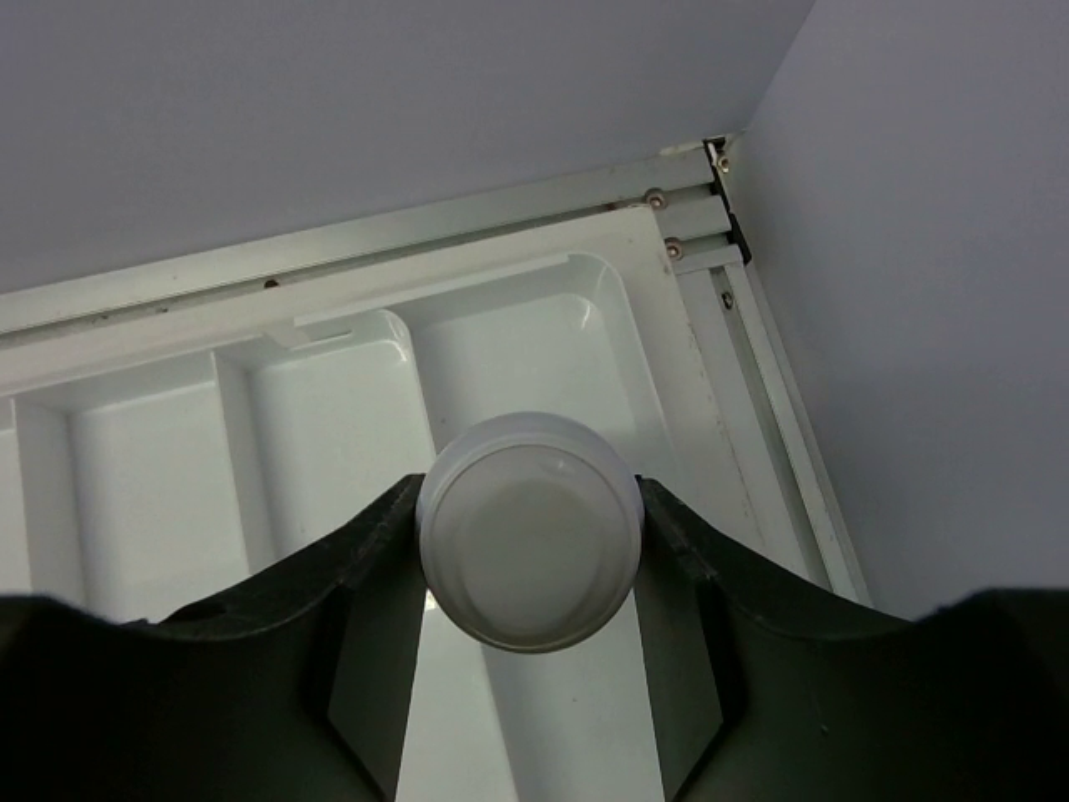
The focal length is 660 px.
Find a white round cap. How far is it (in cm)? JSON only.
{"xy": [530, 552], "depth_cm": 10.9}
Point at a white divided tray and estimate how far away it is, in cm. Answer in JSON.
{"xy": [151, 468], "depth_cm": 28.4}
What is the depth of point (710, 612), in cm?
7.8
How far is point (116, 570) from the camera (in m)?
0.27
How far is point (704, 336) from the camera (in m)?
0.33
